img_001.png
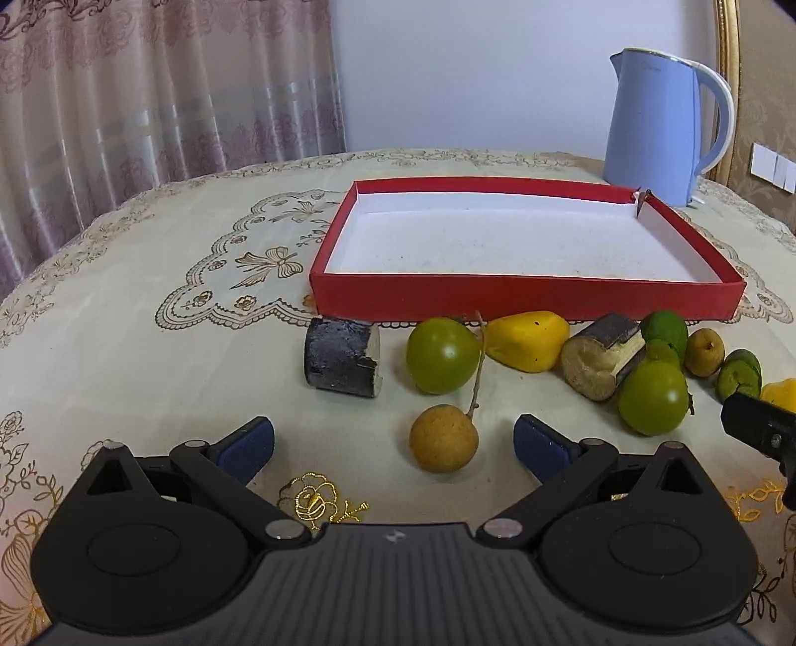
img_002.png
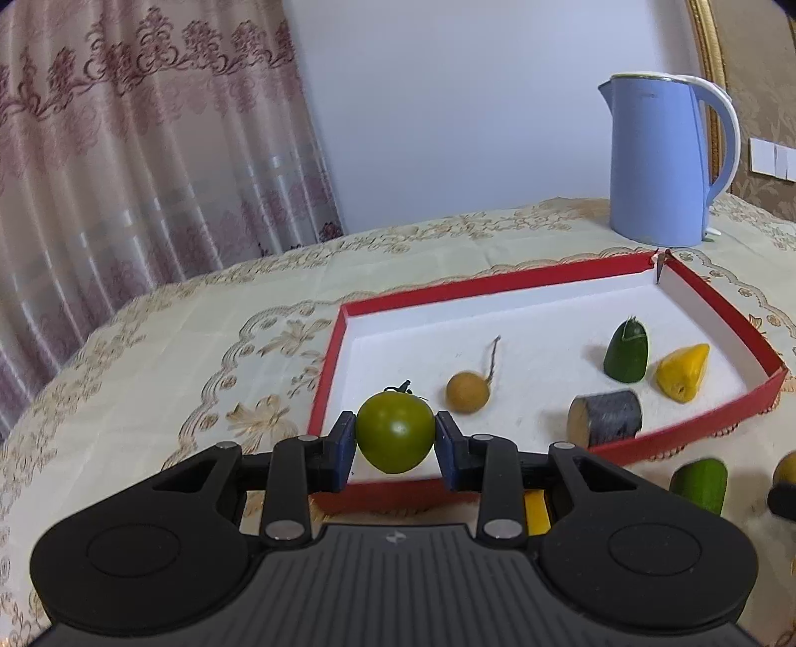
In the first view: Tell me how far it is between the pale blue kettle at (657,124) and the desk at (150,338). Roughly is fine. Best guess: 25 in.
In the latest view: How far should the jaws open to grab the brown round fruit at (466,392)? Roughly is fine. Around 1 in, I'd say.
